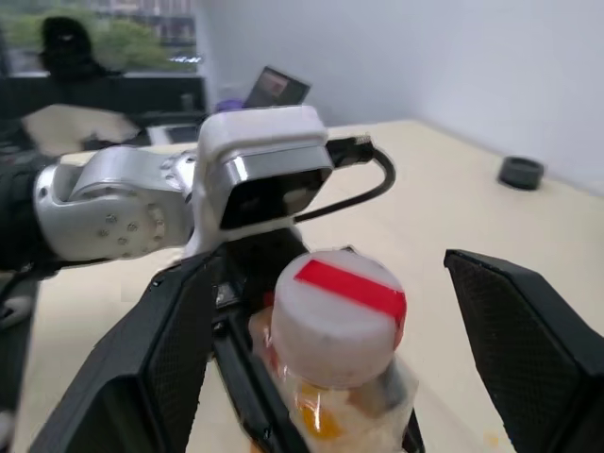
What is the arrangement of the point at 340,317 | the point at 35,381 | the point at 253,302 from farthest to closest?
the point at 35,381
the point at 253,302
the point at 340,317

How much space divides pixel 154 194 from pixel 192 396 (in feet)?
0.44

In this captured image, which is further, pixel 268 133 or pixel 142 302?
pixel 268 133

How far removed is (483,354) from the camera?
3.32 inches

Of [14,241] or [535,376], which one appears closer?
[535,376]

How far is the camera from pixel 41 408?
23.6 cm

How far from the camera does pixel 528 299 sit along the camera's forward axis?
0.07 metres

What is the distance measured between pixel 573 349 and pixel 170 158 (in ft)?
0.66

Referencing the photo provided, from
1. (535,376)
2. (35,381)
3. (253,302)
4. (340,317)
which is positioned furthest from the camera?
(35,381)

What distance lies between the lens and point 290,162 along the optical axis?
0.13m

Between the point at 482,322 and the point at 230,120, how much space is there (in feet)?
0.32

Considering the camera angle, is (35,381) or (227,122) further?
(35,381)

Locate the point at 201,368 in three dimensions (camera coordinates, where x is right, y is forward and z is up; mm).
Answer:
(-21, 83, -32)

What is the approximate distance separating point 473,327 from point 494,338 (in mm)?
10

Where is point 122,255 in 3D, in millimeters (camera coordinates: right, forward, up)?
(-97, 206, -16)

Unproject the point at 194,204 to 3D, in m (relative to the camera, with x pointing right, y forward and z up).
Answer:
(-0.047, 0.171, 0.010)

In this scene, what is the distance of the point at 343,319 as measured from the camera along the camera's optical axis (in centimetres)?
9.3

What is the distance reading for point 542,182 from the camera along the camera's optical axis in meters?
0.58

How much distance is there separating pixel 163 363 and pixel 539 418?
0.07 meters

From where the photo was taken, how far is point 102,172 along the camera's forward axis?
0.19 m

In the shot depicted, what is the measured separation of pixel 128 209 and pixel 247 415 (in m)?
0.12

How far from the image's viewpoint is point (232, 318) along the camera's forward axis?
0.15 m

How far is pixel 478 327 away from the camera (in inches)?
3.44
